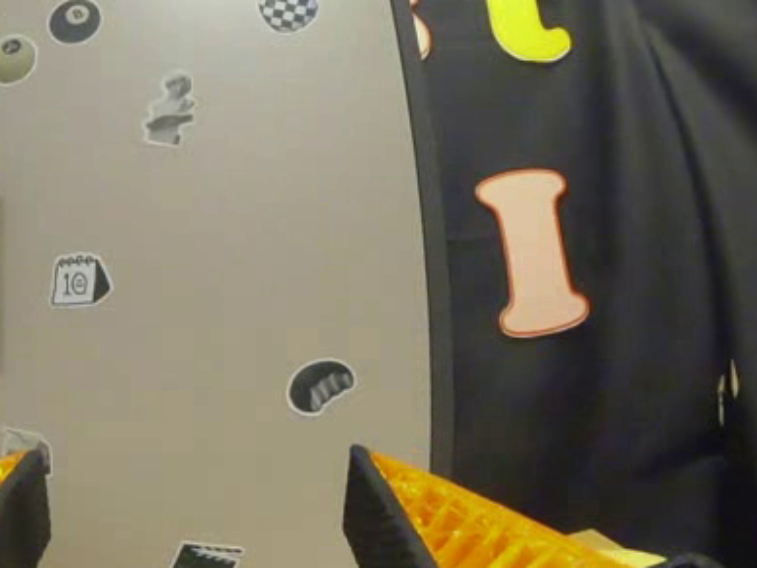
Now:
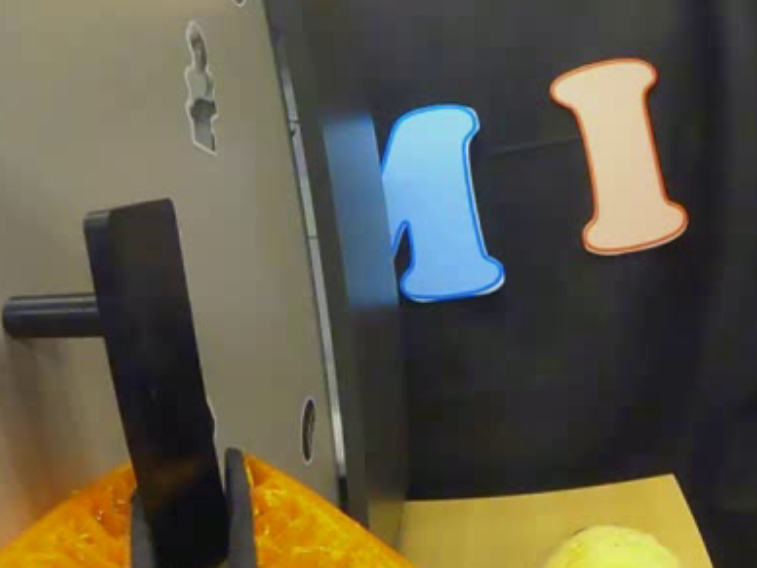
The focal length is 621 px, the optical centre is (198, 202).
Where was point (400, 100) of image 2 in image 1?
hidden
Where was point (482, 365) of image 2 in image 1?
hidden
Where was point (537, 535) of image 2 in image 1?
hidden
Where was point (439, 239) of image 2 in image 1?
hidden
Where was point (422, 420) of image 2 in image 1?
hidden
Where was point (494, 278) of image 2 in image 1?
hidden
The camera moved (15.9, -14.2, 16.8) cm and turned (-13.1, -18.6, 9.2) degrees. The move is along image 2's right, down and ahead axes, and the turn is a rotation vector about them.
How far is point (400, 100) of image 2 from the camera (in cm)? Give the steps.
Same point in image 1: hidden, so can't triangulate
Depth: about 82.8 cm
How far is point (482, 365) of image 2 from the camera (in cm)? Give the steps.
Same point in image 1: hidden, so can't triangulate
Depth: about 78.4 cm
